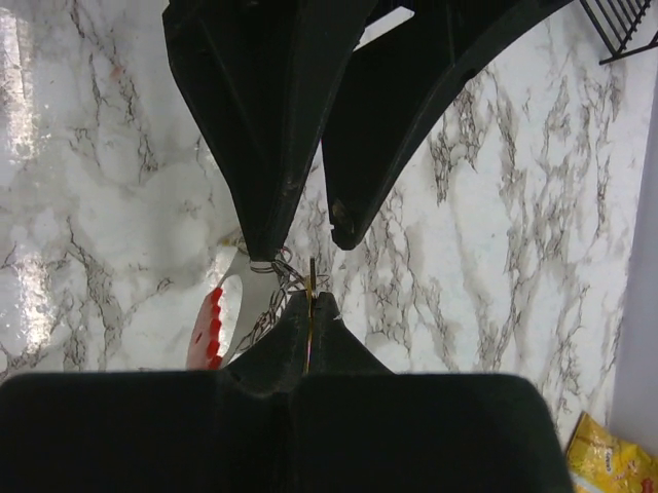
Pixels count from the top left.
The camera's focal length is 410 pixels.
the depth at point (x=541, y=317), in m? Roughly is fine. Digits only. 0.48
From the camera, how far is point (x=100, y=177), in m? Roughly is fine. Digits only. 0.28
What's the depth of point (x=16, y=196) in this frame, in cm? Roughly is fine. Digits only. 27
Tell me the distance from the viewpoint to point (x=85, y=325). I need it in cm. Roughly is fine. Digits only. 29
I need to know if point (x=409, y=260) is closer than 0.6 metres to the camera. Yes.
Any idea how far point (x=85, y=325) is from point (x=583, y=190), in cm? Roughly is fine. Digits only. 54
